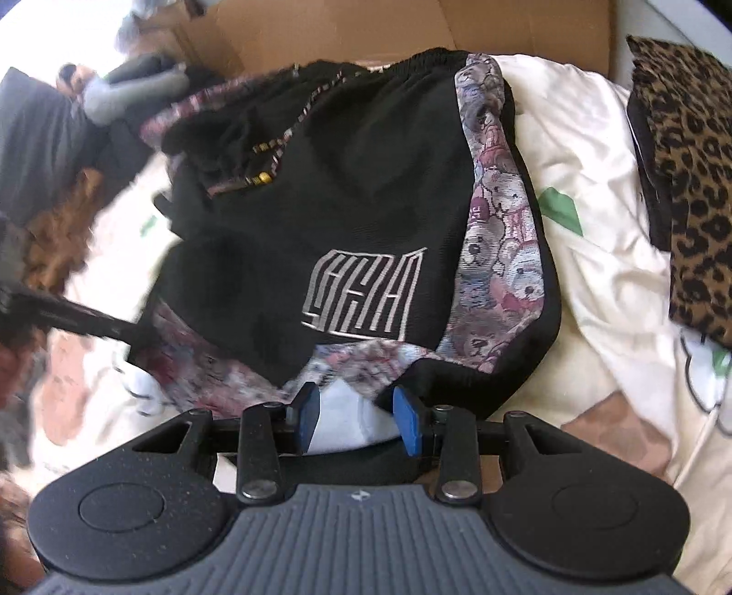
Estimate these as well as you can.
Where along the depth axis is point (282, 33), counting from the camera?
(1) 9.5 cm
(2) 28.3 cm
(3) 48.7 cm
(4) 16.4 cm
3
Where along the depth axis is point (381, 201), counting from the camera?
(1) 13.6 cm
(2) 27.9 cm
2
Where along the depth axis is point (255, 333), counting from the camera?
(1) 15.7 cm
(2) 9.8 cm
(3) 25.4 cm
3
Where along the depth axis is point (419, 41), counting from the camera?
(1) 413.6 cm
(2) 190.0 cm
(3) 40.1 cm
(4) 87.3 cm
3
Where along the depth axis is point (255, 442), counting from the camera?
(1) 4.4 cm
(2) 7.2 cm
2
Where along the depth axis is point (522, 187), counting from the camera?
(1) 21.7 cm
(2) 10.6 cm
1
